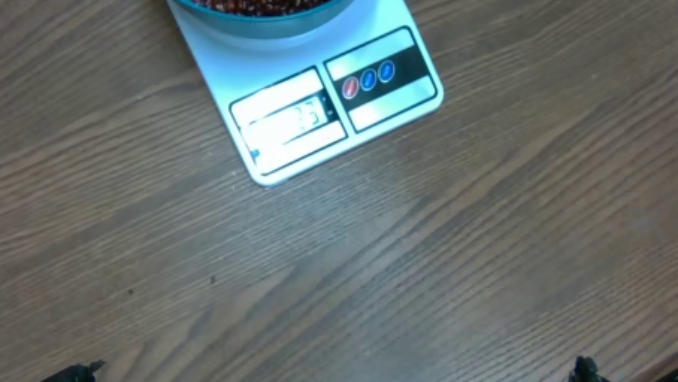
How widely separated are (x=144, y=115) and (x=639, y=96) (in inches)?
14.89

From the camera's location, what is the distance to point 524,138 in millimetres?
372

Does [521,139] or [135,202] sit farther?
[521,139]

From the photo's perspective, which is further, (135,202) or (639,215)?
(639,215)

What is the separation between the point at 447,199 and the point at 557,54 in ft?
0.476

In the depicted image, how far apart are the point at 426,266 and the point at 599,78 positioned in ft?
0.661

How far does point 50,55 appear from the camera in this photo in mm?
356

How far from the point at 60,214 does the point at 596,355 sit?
40.4cm

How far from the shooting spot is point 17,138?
0.347m

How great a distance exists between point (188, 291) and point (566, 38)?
34.5cm

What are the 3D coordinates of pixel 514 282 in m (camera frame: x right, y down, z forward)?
(0.130, 0.068, 0.356)

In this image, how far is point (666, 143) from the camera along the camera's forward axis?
37.9 cm

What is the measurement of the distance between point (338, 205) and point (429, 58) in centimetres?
12.4

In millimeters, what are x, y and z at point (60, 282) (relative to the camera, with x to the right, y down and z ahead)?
(-196, 65, 335)

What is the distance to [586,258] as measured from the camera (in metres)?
0.362

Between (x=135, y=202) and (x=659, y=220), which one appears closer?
(x=135, y=202)

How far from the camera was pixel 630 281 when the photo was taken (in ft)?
1.187

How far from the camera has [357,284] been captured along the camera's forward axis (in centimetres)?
34.8

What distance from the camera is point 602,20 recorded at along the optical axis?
1.276 ft

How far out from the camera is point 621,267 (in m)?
0.363

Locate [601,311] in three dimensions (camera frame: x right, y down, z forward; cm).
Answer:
(19.7, 9.0, 35.7)
